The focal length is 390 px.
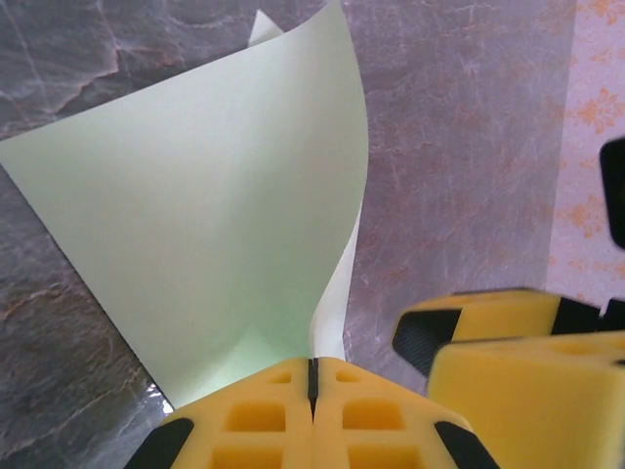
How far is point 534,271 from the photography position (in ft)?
1.441

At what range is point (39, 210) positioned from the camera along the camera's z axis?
0.231 ft

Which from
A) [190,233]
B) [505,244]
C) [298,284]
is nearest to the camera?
[190,233]

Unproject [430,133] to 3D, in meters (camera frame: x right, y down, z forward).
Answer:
(0.061, -0.051, 0.192)

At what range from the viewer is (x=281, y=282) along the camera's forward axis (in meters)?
0.113

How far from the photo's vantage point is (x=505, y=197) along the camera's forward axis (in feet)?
1.020

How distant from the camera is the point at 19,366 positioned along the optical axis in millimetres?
71

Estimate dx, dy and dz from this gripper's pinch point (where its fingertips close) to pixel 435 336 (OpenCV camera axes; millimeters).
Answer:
(45, 2, 45)

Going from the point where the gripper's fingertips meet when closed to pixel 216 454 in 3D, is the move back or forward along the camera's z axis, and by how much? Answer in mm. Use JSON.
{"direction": "back", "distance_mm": 36}

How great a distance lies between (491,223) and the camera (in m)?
0.290

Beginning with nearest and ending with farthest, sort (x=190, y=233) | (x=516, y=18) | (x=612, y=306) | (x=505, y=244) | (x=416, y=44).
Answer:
1. (x=190, y=233)
2. (x=612, y=306)
3. (x=416, y=44)
4. (x=516, y=18)
5. (x=505, y=244)

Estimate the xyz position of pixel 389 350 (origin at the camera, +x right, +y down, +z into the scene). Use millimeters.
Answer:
(39, 55, 183)

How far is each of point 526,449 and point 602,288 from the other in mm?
588

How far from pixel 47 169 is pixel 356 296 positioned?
4.55 inches

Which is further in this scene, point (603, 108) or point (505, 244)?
point (603, 108)

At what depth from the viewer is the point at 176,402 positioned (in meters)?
0.097

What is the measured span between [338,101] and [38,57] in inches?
3.21

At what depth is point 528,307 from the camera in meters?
0.140

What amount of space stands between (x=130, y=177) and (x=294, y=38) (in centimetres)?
6.5

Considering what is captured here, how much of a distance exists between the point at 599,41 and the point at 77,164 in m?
0.675

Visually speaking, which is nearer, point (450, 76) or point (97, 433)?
point (97, 433)

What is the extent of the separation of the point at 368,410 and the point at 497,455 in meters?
0.033

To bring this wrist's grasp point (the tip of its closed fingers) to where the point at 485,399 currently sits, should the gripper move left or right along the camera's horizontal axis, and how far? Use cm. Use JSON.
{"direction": "right", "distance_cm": 3.8}

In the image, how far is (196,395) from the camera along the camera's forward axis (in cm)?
10.1

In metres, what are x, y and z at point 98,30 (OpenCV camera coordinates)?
(-0.041, -0.040, 0.075)

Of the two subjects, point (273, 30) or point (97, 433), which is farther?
point (273, 30)

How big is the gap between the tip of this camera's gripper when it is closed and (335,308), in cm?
5.0
